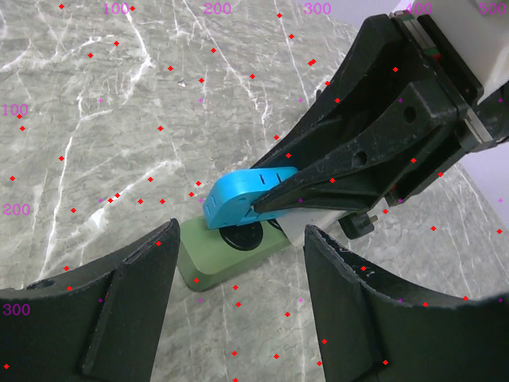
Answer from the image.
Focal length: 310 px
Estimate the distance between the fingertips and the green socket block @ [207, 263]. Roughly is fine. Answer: 8 centimetres
